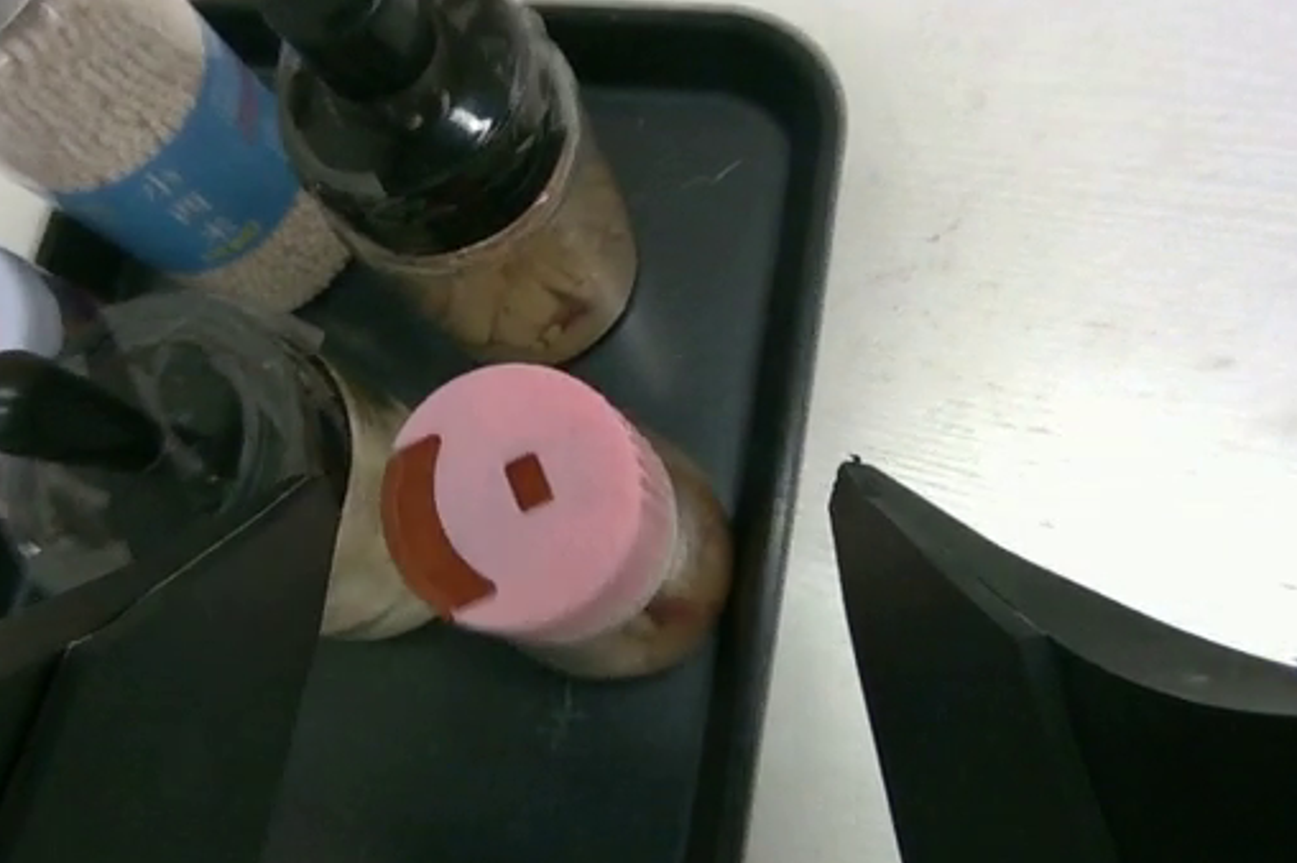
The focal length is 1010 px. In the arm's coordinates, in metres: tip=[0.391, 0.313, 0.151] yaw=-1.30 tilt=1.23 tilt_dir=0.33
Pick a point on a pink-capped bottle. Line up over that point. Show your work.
Pink-capped bottle: at (534, 537)
Spot straight below the gripper: (610, 522)
Offset right in the image: about -0.013 m
Offset up in the image: about -0.002 m
Image right, in the arm's axes = (cos(yaw), sin(yaw)) = (cos(-1.30), sin(-1.30)) = (0.267, -0.964)
Image up, in the arm's axes = (-sin(yaw), cos(yaw)) = (0.964, 0.267)
Move = offset right * image right + offset up * image up = -0.013 * (0.267, -0.964) + (-0.002) * (0.964, 0.267) = (-0.005, 0.012) m
Goal = tip + move = (0.391, 0.313) + (-0.005, 0.012) = (0.386, 0.325) m
Length of the move = sqrt((-0.005)^2 + 0.012^2) = 0.013 m
Lined up already (within 0.02 m)? 0.013 < 0.02, so yes
